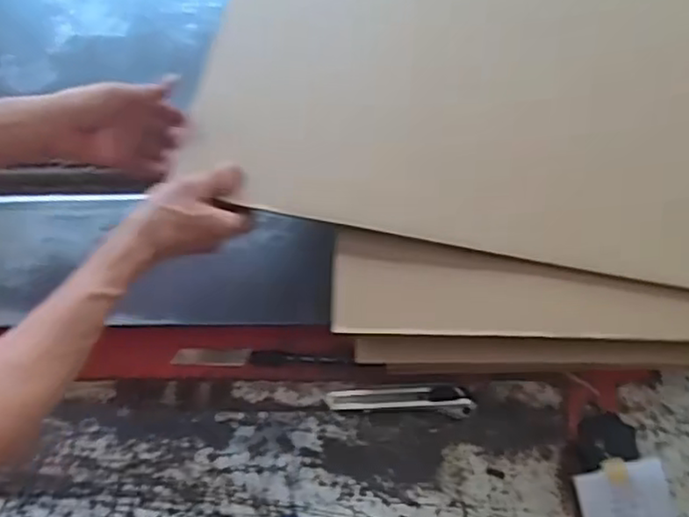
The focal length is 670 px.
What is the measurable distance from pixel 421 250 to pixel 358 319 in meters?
0.089

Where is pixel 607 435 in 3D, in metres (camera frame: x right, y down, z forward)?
(0.232, 0.156, 0.577)

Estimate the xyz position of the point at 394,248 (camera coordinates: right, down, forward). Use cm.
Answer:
(4.8, -0.9, 63.5)

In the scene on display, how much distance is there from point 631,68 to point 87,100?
44.5cm

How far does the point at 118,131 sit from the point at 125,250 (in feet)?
0.448

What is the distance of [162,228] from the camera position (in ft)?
1.709

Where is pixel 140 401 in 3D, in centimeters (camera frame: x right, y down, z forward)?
(-19.4, 13.7, 64.0)

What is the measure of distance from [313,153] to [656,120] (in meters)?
0.296

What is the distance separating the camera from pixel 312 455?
2.041ft

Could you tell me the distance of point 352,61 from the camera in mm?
639

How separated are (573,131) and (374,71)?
0.190 m

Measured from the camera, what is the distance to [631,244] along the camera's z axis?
1.860 feet

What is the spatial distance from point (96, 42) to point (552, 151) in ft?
1.724

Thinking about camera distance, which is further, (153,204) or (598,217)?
(598,217)

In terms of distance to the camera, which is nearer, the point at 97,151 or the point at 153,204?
the point at 153,204

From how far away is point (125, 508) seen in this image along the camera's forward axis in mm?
608

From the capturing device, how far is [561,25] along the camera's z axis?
1.934 ft

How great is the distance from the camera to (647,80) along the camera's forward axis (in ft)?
1.802

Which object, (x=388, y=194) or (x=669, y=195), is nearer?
(x=669, y=195)

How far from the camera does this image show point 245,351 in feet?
2.147

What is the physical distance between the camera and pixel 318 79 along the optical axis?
635 millimetres
